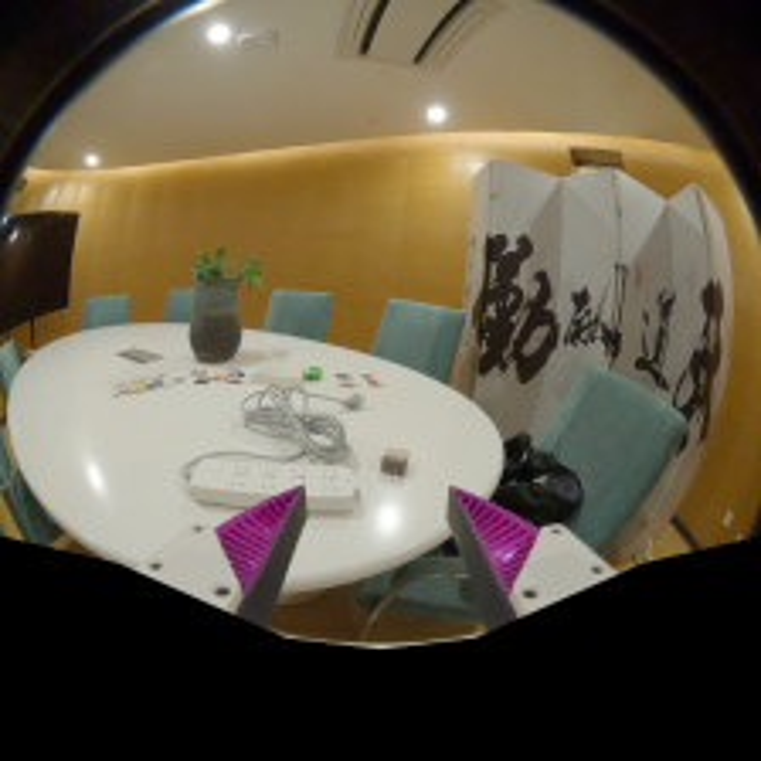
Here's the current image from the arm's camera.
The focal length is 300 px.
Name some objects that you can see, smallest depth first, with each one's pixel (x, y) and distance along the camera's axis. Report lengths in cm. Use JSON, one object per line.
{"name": "white power strip", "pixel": [215, 480], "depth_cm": 32.9}
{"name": "small brown box", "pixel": [392, 460], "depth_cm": 45.4}
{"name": "teal chair", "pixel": [620, 439], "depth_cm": 49.4}
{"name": "black bag", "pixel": [541, 490], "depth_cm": 53.5}
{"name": "green plant", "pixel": [205, 270], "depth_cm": 78.4}
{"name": "dark gray vase", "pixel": [215, 327], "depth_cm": 85.3}
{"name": "teal chair", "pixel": [422, 338], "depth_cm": 143.5}
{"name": "teal chair", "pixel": [178, 307], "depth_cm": 178.9}
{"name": "teal chair", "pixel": [293, 314], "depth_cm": 186.4}

